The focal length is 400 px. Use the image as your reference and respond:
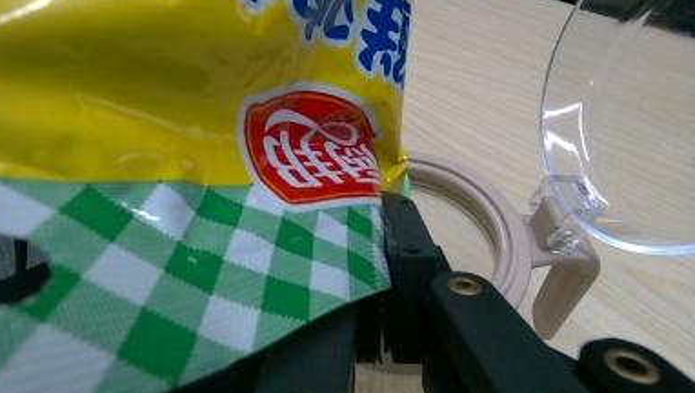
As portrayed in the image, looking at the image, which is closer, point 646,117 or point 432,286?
point 432,286

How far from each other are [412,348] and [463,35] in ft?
1.379

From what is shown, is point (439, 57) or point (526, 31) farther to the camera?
point (526, 31)

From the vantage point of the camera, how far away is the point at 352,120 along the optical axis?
10.6cm

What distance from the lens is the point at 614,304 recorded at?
8.22 inches

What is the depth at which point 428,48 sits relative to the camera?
1.336 feet

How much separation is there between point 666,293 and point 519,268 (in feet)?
0.528

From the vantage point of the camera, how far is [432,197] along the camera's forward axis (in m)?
0.147

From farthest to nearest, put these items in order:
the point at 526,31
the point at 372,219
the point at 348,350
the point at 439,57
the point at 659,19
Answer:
the point at 526,31 → the point at 439,57 → the point at 659,19 → the point at 372,219 → the point at 348,350

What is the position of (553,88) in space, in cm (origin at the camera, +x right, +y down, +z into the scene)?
(6.3, -3.3, 12.2)

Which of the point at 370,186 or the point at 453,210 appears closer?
the point at 370,186

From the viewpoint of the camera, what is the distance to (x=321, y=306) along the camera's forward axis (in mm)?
64

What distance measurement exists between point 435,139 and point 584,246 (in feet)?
0.626

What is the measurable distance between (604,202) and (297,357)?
0.098 metres

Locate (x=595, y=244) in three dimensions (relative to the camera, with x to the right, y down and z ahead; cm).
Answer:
(14.6, 2.8, 23.5)

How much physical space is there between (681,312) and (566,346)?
0.068 meters

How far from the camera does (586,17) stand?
11.4cm

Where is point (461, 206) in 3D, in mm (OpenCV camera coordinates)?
(39, 4, 139)

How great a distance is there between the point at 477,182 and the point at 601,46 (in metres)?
0.053

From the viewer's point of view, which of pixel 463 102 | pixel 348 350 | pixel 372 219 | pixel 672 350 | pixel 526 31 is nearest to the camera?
pixel 348 350

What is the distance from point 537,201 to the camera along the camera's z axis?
126 mm

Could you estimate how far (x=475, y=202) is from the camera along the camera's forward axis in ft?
0.438

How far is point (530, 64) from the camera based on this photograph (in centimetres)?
38.5
